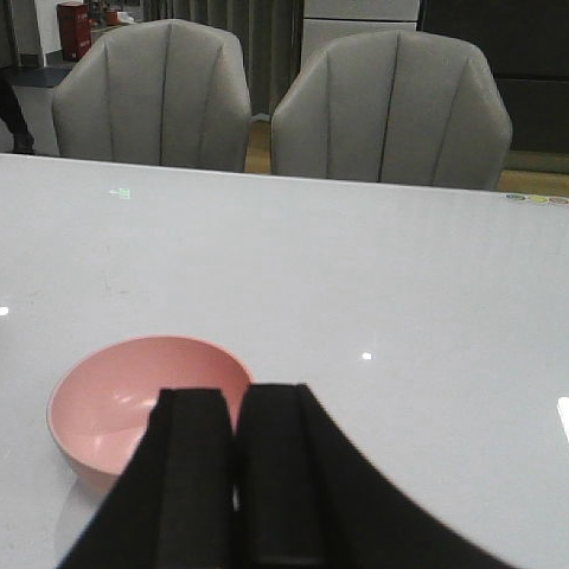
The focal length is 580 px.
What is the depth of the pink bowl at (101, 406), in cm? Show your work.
Physical span: about 12.8 cm
Edges: (57, 444), (229, 354)
Span in the image = sqrt((229 - 57)^2 + (444 - 354)^2) = 194 px
Depth = focal length * physical span / span in the image = 580 * 12.8 / 194 = 38.3 cm
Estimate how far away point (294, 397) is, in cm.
10.9
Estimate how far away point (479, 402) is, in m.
0.460
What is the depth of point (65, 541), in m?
0.353
